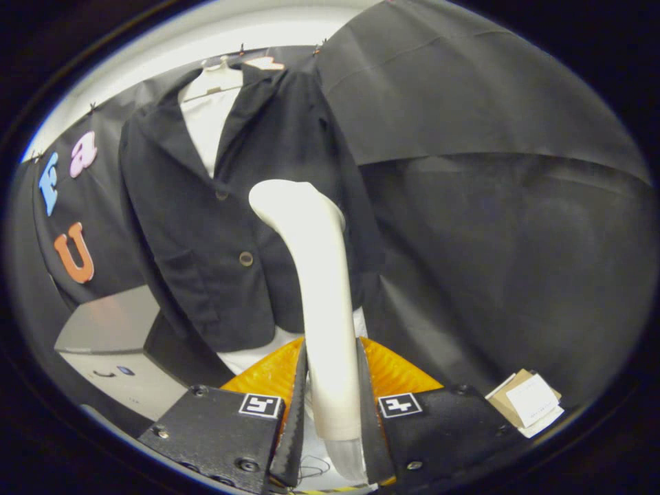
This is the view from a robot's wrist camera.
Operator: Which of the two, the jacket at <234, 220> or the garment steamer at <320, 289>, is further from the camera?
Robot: The jacket
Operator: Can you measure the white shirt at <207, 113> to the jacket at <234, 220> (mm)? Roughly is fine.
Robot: 231 mm
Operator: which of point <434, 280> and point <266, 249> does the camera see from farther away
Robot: Point <434, 280>
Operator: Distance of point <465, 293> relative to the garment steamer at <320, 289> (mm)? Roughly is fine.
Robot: 580 mm
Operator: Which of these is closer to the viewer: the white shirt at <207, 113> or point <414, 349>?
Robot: The white shirt at <207, 113>
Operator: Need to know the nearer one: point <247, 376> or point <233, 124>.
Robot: Point <247, 376>
